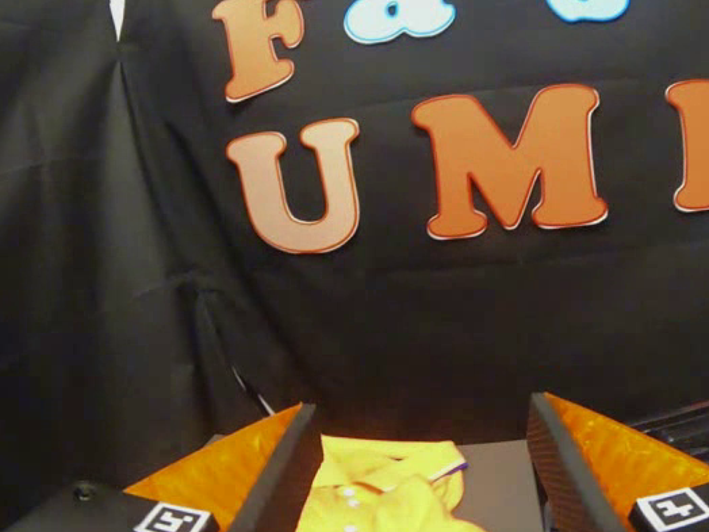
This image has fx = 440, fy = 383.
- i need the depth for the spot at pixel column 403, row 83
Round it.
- about 80 cm
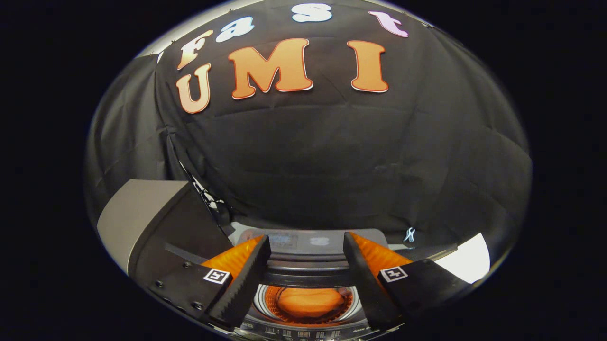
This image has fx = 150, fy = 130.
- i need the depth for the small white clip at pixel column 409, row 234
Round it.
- about 95 cm
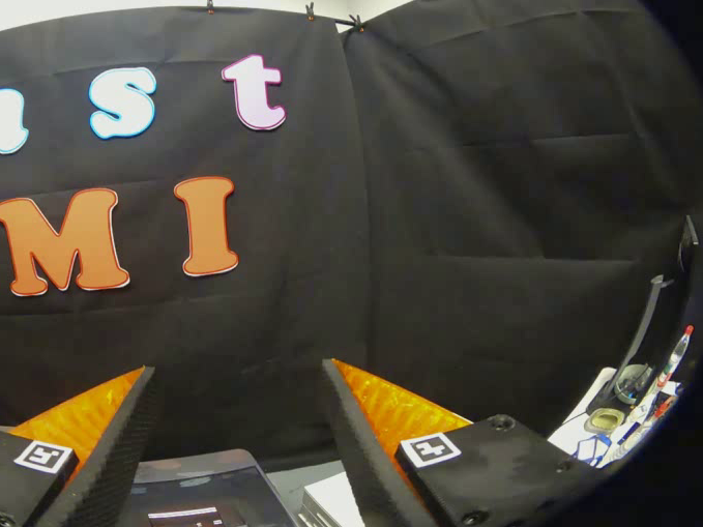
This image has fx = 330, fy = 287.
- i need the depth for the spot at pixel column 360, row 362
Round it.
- about 144 cm
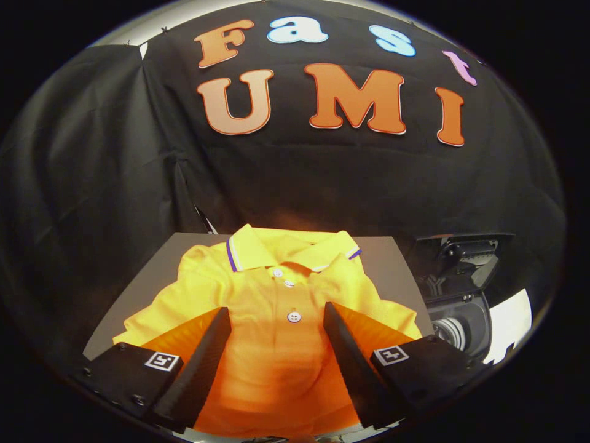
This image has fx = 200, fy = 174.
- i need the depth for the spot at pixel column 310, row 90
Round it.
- about 57 cm
